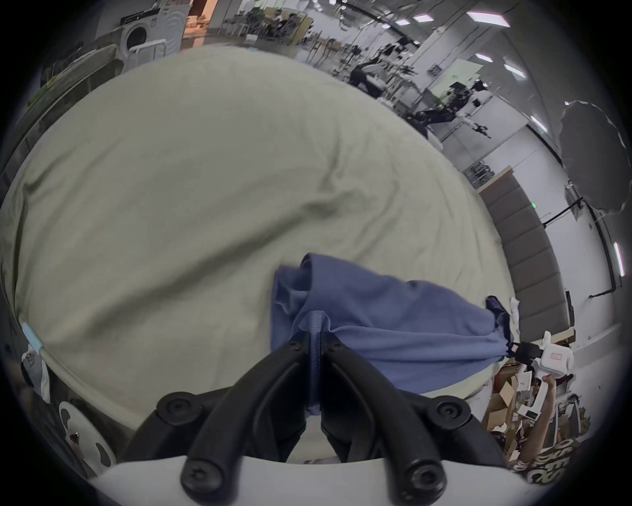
(1) Compute the depth difference, the spot at [364, 130] minus the spot at [296, 131].
Solution: around 12.5 centimeters
(2) How far are the spot at [289, 137] and the spot at [242, 327] from each other?
Solution: around 23.7 centimeters
(3) What's the distance from my viewpoint to the spot at [289, 137]?
Solution: around 22.4 centimeters
